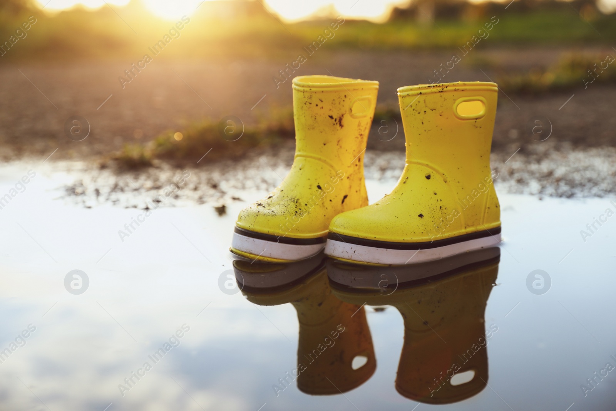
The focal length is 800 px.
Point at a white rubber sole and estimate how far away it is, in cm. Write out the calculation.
Location: (404, 254)
Endpoints: (328, 255), (500, 240)
Span in the image = √((500 − 328)² + (255 − 240)²) = 173 px
Physical span ≈ 16.8 cm
Distance from the camera = focal length × physical span ÷ span in the image = 800 × 16.8 ÷ 173 = 77.7 cm
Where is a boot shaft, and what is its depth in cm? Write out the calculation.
Location: (451, 129)
Endpoints: (432, 85), (474, 188)
Span in the image = √((474 − 432)² + (188 − 85)²) = 111 px
Physical span ≈ 11.1 cm
Distance from the camera = focal length × physical span ÷ span in the image = 800 × 11.1 ÷ 111 = 80.0 cm
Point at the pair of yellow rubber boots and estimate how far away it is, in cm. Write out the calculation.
Location: (419, 196)
Endpoints: (238, 220), (491, 144)
Span in the image = √((491 − 238)² + (220 − 144)²) = 264 px
Physical span ≈ 26.3 cm
Distance from the camera = focal length × physical span ÷ span in the image = 800 × 26.3 ÷ 264 = 79.7 cm
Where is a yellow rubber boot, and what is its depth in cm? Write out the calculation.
Location: (313, 172)
Endpoints: (271, 260), (356, 79)
Span in the image = √((356 − 271)² + (260 − 79)²) = 200 px
Physical span ≈ 20.2 cm
Distance from the camera = focal length × physical span ÷ span in the image = 800 × 20.2 ÷ 200 = 80.8 cm
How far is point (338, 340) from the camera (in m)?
0.652
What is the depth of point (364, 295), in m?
0.723
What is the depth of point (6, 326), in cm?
66.8
